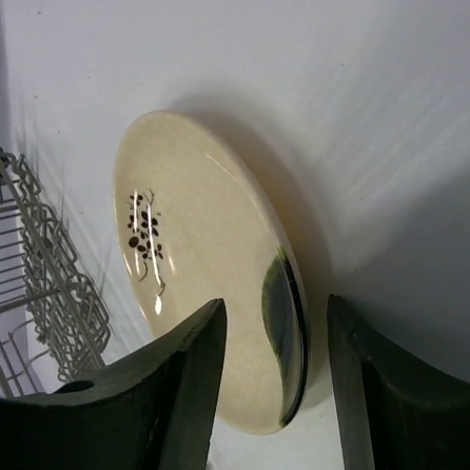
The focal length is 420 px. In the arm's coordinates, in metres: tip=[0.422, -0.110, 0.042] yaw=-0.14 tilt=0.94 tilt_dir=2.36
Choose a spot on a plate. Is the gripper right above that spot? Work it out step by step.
Plate: pixel (201, 237)
Spot straight below the gripper: (289, 300)
Gap right in the picture: about -0.068 m
Gap up in the picture: about 0.007 m
Picture right, in the arm's axes = (cos(yaw), sin(yaw)) = (cos(-0.14), sin(-0.14)) = (0.990, -0.140)
Picture up, in the arm's axes = (-sin(yaw), cos(yaw)) = (0.140, 0.990)
Move = gap right * picture right + gap up * picture up = -0.068 * (0.990, -0.140) + 0.007 * (0.140, 0.990) = (-0.066, 0.016) m
Goal = tip + move = (0.422, -0.110) + (-0.066, 0.016) = (0.356, -0.094) m
Distance to move = sqrt((-0.066)^2 + 0.016^2) = 0.068 m
Lined up (within 0.02 m)? 0.068 >= 0.02, so no
